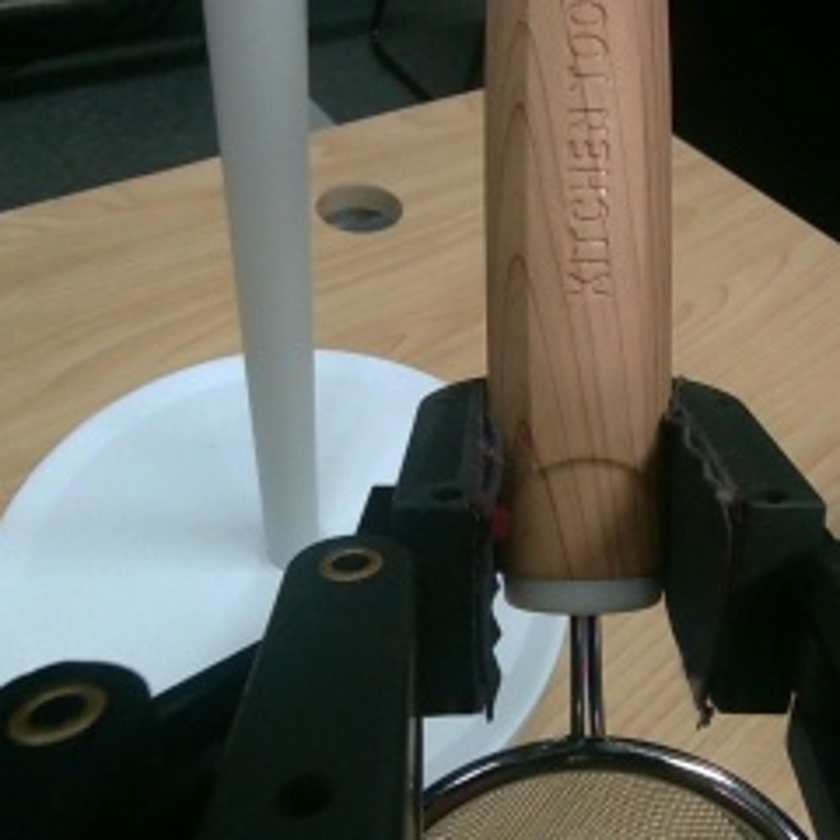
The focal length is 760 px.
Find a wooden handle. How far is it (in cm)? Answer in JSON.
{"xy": [579, 50], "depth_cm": 9.8}
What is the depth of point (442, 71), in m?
1.789
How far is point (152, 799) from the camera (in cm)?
6.0
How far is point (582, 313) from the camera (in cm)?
9.8
